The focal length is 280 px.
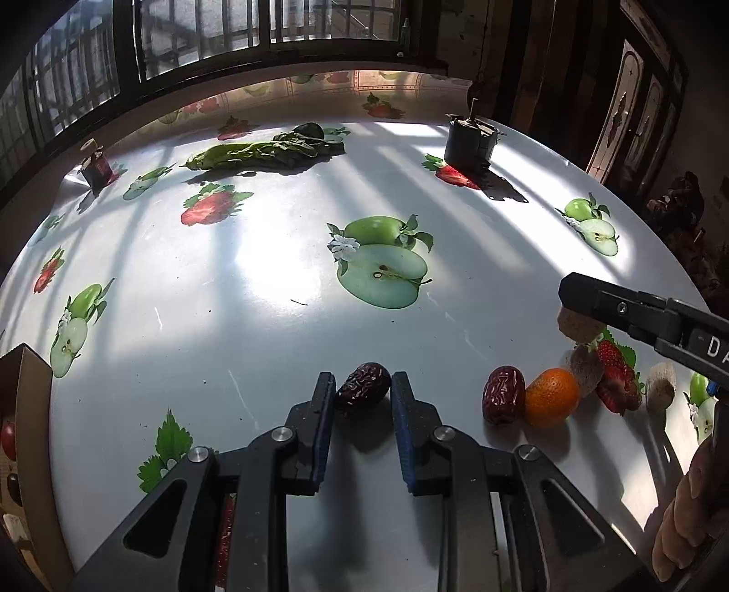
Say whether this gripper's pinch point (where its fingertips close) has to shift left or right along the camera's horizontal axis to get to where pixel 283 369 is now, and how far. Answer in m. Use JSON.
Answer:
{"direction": "left", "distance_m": 0.040}

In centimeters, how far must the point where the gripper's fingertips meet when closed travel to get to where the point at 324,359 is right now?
2.2

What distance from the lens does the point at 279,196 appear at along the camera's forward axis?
228 millimetres

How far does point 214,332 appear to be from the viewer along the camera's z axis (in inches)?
5.64

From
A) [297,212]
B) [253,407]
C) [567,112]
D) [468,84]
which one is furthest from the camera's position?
[567,112]

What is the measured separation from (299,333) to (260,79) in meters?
1.027

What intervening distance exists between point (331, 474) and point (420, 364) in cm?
6.9

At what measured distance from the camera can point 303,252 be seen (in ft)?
0.603

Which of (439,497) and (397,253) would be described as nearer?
(439,497)

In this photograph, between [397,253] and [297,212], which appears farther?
[297,212]

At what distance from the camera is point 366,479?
0.341 ft

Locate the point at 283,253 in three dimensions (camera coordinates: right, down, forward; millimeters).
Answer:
(-54, -36, 183)

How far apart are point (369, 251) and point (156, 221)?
0.708 ft

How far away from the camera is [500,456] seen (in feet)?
0.224

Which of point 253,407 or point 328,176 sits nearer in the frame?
point 253,407

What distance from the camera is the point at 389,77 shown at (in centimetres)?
38.7

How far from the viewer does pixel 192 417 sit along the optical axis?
4.44 inches

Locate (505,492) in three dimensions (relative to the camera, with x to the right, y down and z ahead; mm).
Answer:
(42, 54, 61)

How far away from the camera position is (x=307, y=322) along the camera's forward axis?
151 mm

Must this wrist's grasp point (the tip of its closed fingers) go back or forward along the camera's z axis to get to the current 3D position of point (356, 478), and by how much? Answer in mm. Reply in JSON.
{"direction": "back", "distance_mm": 27}

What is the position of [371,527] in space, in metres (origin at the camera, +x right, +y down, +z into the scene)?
(0.003, 0.092, 0.090)

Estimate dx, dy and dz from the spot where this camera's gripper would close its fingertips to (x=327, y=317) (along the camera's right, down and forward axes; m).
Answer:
(-0.019, -0.029, 0.023)

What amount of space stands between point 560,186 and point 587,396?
0.928 feet

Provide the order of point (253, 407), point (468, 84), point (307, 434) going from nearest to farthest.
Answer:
point (307, 434), point (253, 407), point (468, 84)

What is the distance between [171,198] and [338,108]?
12.98 inches

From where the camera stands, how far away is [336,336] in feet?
0.480

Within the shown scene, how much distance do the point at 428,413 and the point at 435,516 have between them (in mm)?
55
